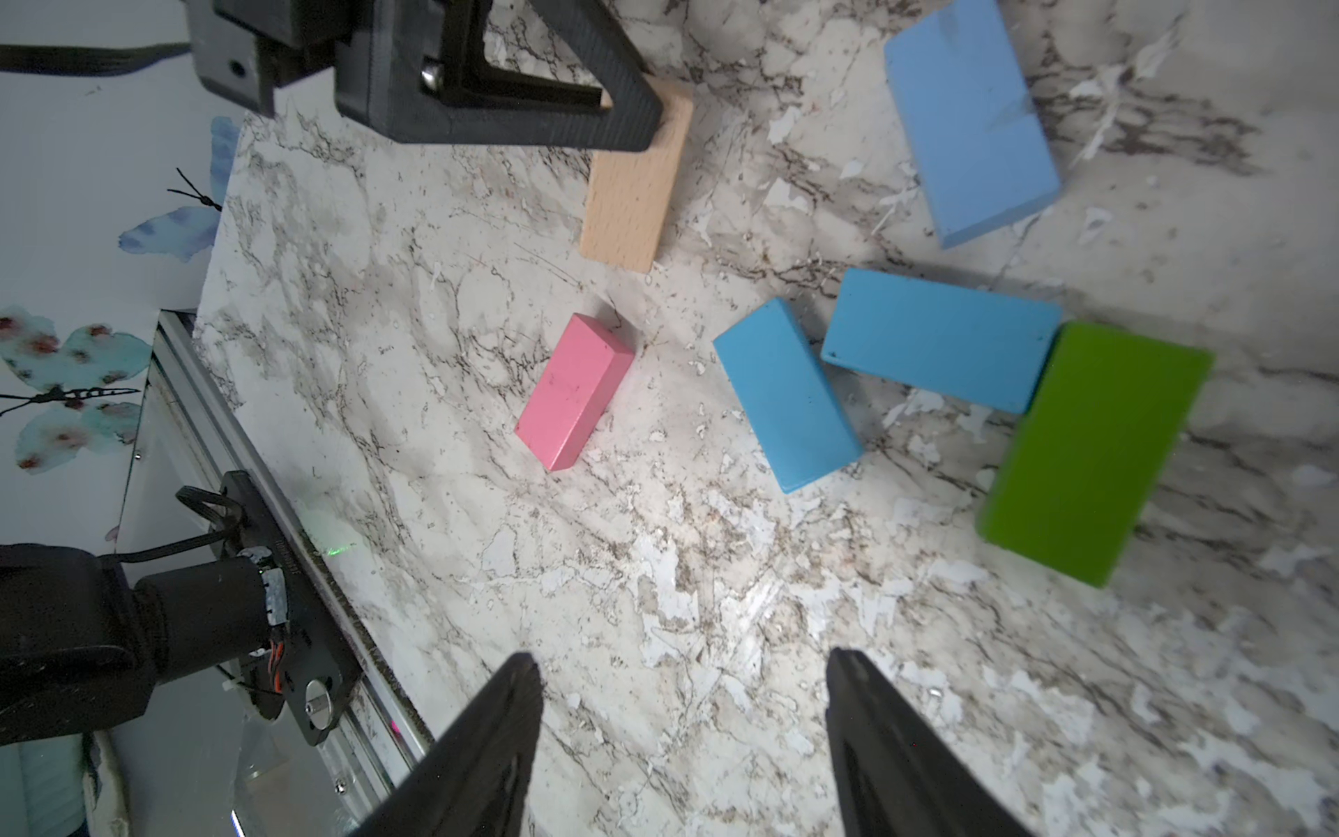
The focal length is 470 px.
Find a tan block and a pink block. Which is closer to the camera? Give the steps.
Tan block: pixel (633, 189), depth ≈ 16.0 cm
Pink block: pixel (576, 391), depth ≈ 20.1 cm
Comparison: 16.0 < 20.1
Closer: tan block
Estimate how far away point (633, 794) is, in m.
0.207
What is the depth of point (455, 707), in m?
0.264
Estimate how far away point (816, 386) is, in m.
0.155
